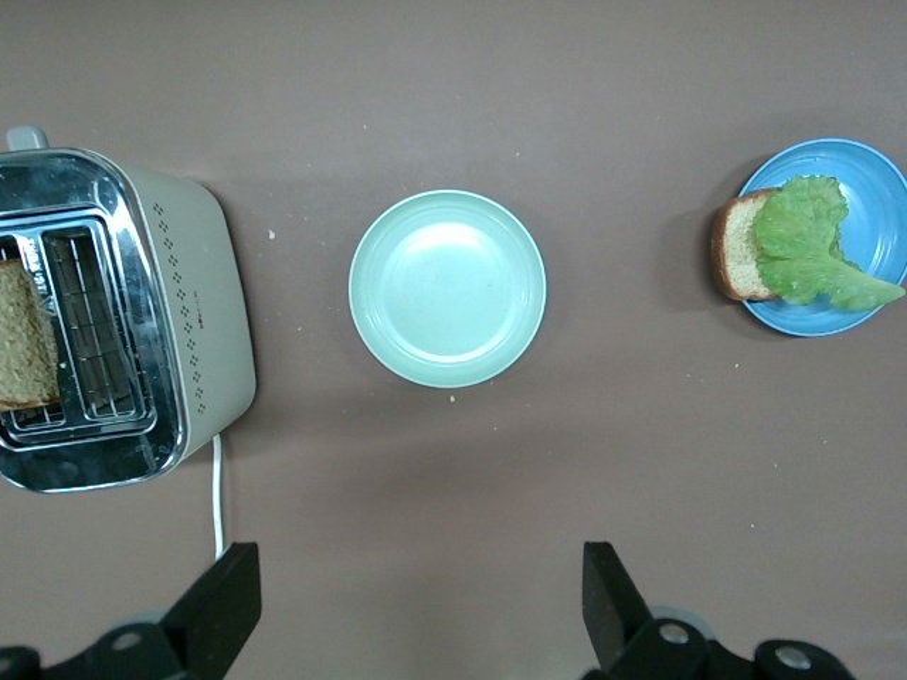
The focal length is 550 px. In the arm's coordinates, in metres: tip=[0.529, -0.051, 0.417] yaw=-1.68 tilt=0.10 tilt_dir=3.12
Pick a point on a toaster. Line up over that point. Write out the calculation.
Toaster: pixel (124, 248)
Spot straight below the gripper: (444, 330)
Gap right in the image ≈ -0.222 m
Gap up in the image ≈ 0.091 m
Image right, in the arm's axes = (cos(yaw), sin(yaw)) = (cos(-1.68), sin(-1.68)) = (-0.109, -0.994)
Image up, in the arm's axes = (-sin(yaw), cos(yaw)) = (0.994, -0.109)
Move = gap right × image right + gap up × image up = -0.222 × (-0.109, -0.994) + 0.091 × (0.994, -0.109) = (0.115, 0.211) m
Target = tip + move = (0.529, -0.051) + (0.115, 0.211) = (0.644, 0.160) m
Length of the move = √(0.115² + 0.211²) = 0.240 m
Already lined up (within 0.02 m)? 0.240 ≥ 0.02, so no
